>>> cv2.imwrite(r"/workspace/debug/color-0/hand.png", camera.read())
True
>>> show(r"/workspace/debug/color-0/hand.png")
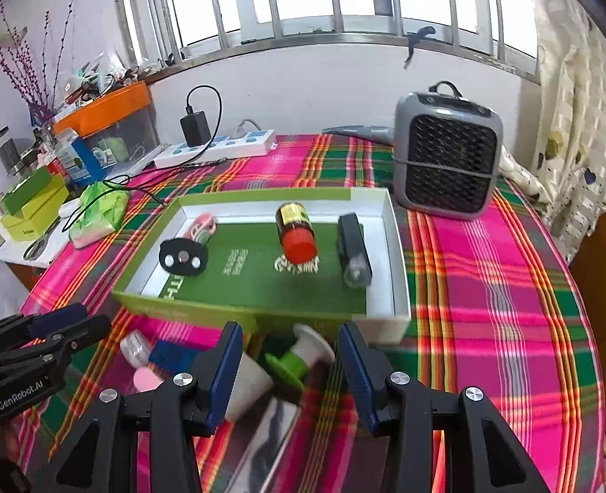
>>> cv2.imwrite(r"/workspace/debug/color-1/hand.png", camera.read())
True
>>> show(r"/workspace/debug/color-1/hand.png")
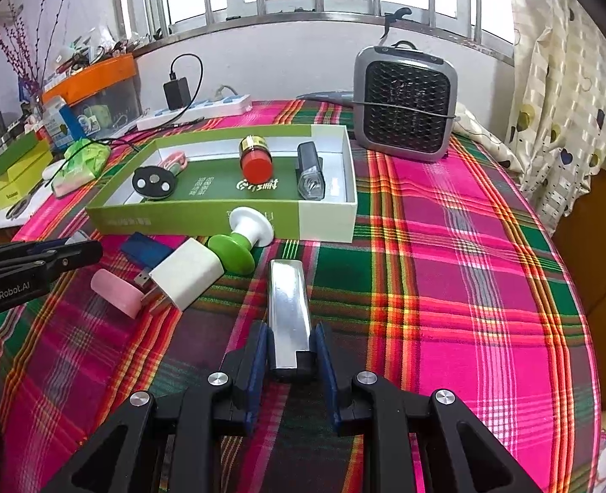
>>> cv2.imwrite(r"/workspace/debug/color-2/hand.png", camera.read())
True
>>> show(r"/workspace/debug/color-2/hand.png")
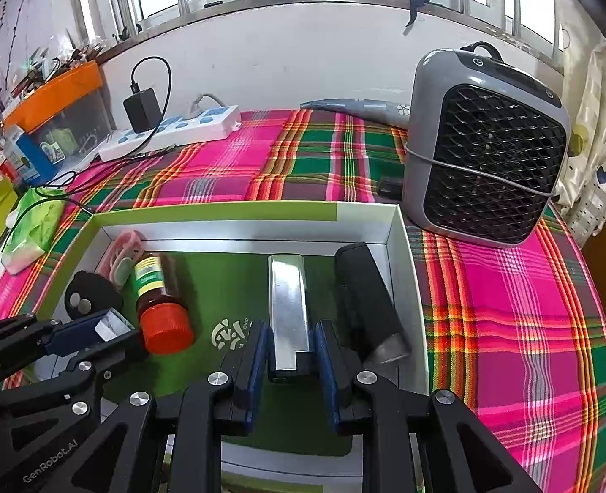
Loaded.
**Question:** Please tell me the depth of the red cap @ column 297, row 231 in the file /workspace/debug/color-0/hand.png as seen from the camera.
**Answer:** 0.218 m.

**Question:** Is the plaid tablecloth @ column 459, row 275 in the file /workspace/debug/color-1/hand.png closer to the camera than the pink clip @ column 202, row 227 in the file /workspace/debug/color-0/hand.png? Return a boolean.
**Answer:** True

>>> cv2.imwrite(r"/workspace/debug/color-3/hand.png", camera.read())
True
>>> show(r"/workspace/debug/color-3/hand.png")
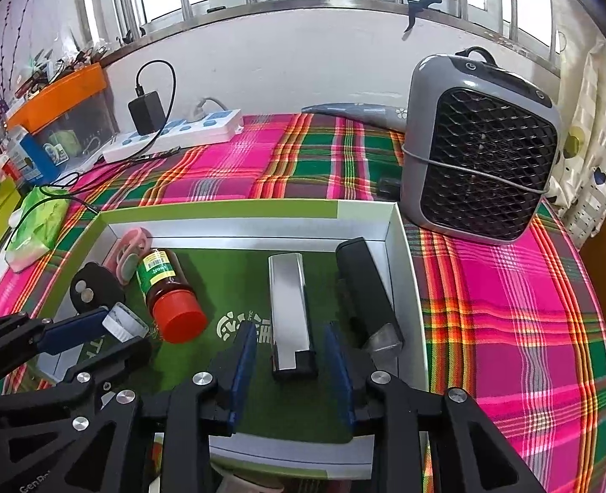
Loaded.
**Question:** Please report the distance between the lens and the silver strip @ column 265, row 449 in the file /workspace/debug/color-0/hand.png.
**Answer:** 0.120 m.

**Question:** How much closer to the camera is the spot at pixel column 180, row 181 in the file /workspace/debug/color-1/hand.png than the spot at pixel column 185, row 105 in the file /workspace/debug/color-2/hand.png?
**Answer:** 0.216 m.

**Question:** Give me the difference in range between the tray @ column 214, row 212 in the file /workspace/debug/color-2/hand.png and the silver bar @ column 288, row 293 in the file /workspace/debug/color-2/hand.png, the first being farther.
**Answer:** 0.025 m.

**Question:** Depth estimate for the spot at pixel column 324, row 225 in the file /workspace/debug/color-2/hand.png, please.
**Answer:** 0.164 m.

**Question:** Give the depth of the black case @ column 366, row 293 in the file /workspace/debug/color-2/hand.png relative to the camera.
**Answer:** 0.119 m.

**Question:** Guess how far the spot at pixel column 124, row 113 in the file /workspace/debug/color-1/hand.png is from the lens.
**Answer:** 0.537 m.

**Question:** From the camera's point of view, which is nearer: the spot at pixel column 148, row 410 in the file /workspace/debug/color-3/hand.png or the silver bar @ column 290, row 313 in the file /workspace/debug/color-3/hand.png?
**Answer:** The spot at pixel column 148, row 410 in the file /workspace/debug/color-3/hand.png.

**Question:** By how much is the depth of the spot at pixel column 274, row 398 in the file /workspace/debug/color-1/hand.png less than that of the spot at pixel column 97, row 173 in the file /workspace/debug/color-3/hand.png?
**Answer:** 0.223 m.

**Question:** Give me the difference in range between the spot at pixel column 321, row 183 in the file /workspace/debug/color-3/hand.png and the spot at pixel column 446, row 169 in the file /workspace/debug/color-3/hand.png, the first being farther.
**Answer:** 0.082 m.

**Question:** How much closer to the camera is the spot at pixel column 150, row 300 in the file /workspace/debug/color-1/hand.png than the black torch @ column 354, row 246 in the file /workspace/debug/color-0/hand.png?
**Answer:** 0.056 m.

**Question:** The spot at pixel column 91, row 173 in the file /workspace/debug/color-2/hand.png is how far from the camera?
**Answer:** 0.324 m.

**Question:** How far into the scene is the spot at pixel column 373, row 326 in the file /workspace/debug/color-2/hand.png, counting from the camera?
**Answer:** 0.108 m.

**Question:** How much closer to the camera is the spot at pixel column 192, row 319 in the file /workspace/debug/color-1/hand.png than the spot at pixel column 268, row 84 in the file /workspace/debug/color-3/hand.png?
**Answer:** 0.308 m.

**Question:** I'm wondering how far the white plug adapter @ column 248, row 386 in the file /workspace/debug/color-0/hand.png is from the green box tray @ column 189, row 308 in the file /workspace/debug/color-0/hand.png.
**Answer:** 0.071 m.

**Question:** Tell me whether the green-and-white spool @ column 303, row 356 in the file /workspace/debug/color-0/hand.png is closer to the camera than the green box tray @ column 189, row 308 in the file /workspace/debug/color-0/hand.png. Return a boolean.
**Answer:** True

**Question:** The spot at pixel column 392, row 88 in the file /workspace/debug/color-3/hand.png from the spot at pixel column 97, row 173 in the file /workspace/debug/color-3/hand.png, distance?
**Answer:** 0.576 m.

